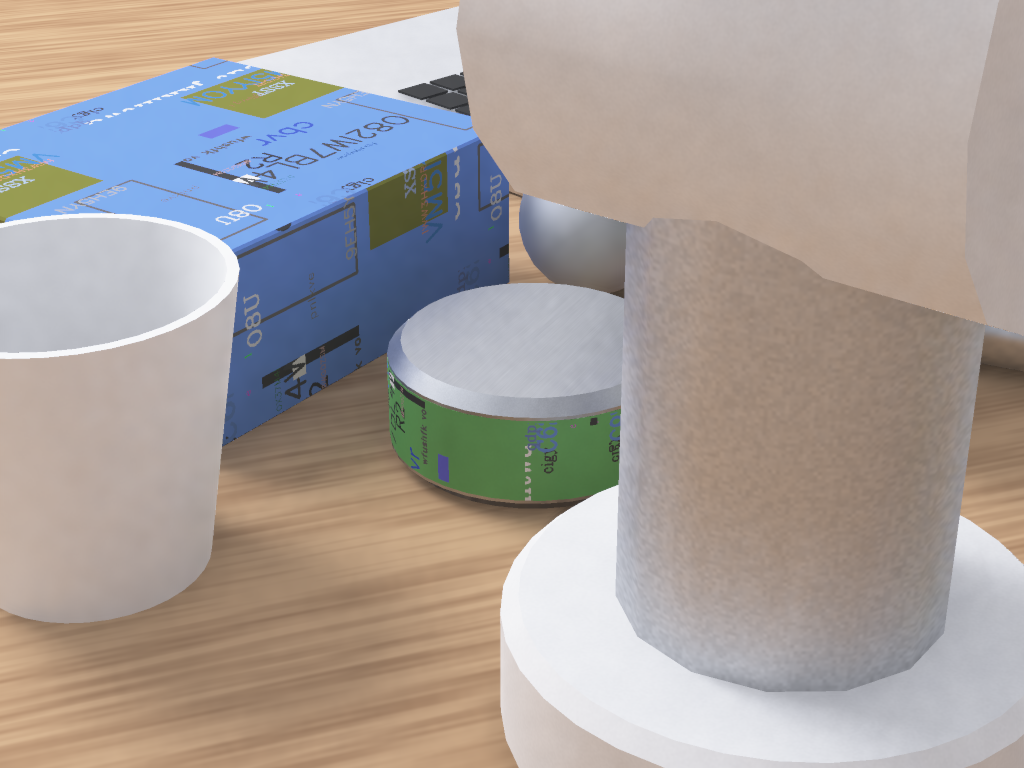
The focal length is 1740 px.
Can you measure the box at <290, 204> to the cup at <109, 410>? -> My estimate is 14.3cm.
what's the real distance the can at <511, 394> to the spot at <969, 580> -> It's about 13.8cm.
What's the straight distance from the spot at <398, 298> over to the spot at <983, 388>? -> 19.0cm
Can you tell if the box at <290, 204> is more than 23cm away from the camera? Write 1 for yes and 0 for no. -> 1
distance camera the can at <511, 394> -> Roughly 47.3cm.
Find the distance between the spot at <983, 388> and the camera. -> Looks like 55.2cm.
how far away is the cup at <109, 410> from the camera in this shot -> Somewhere near 40.4cm.
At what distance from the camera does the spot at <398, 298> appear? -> The depth is 57.1cm.
